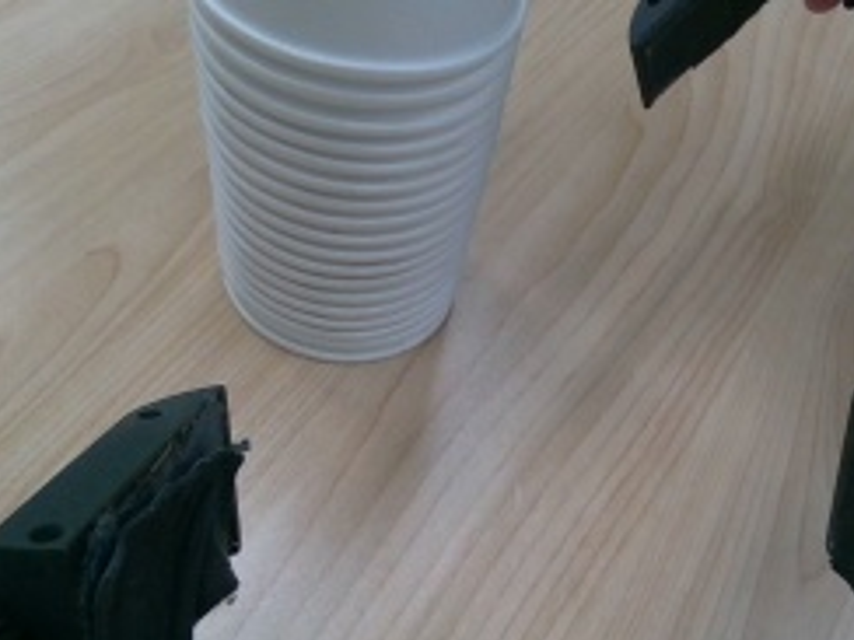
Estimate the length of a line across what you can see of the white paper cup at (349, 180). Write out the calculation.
Physical span: about 6.6 cm
Edge pixels: (215, 180), (484, 180)
Apparent span = 484 - 215 = 269 px
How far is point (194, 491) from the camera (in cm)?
8.4
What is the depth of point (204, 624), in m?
0.178
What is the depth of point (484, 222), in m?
0.261
